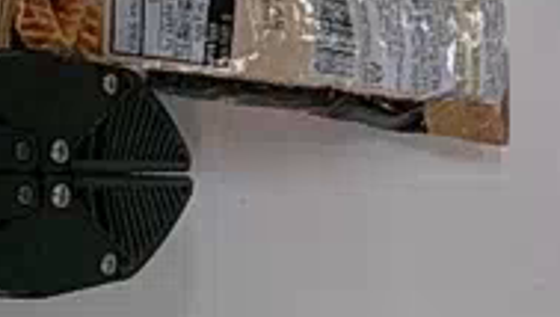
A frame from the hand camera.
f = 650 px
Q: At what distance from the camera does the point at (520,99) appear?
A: 12.6 in
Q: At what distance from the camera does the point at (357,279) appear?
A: 10.1 in
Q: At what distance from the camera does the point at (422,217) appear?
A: 10.9 in
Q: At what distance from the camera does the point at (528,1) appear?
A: 13.3 in
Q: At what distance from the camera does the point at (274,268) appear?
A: 9.5 in
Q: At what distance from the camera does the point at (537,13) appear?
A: 13.3 in
